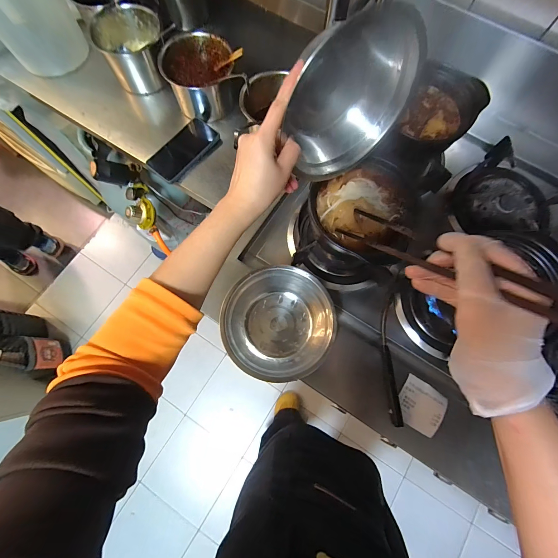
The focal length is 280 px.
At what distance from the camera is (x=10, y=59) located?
0.686 m

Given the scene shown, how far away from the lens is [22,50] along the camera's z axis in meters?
0.630

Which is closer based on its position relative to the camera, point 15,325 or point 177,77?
point 177,77

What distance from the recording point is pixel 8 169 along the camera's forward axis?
164.0 cm

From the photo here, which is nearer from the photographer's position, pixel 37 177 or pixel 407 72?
pixel 407 72

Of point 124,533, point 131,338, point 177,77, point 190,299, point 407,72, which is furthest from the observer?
point 124,533

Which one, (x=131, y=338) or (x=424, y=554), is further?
(x=424, y=554)

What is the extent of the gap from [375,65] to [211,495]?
143.1cm

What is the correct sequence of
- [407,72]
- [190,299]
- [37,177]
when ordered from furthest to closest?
[37,177], [407,72], [190,299]

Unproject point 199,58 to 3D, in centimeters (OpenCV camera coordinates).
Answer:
(-17.4, -48.5, 62.1)

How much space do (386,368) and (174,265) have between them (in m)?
0.417

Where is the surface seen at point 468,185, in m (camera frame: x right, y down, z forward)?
(0.406, -0.199, 0.604)

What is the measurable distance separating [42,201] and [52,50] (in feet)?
3.651

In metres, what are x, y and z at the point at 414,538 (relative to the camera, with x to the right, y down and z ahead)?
(0.525, 1.002, 1.093)

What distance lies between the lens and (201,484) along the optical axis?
114.6 cm

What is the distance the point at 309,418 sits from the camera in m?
1.183

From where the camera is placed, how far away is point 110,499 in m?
0.209

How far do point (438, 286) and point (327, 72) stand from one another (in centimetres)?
29.9

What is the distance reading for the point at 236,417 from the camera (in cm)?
121.1

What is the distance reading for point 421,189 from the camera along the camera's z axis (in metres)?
0.606

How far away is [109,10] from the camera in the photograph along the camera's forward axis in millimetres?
609

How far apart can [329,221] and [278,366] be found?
261 mm

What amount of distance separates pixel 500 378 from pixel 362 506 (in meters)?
0.375
